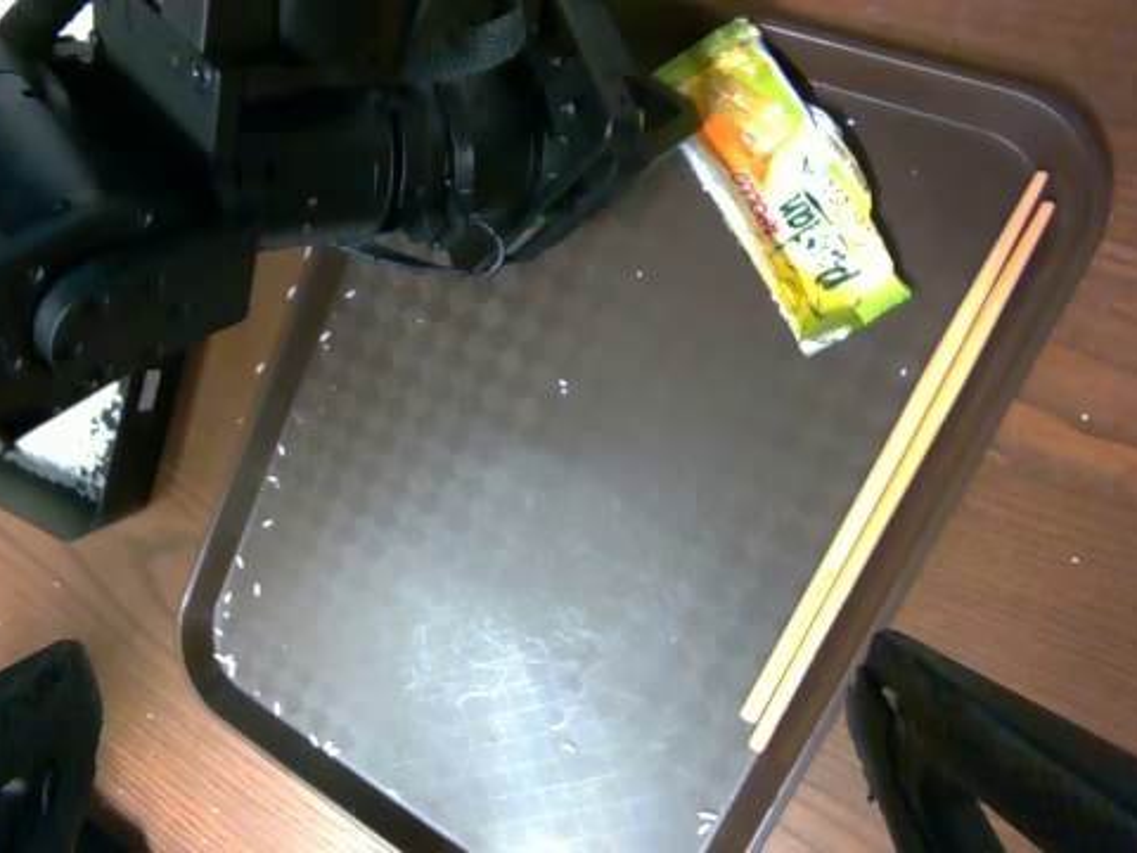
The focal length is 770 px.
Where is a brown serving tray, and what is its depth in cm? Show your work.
Position in the image: (555, 463)
Edge pixels: (337, 254), (913, 574)
Size in the image = sqrt((913 - 337)^2 + (574 - 254)^2) = 659 px
Physical size: about 29.8 cm
Depth = focal length * physical size / size in the image = 770 * 29.8 / 659 = 34.8 cm
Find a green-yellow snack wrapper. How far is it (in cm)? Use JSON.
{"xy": [766, 152], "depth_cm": 31.3}
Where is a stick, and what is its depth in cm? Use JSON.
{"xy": [898, 441], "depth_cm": 30.3}
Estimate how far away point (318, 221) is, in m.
0.22
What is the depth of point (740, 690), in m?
0.33
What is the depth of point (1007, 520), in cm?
29.3
